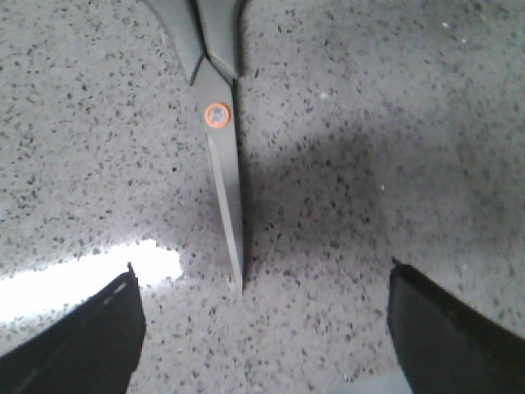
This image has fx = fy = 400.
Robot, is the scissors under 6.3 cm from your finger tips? no
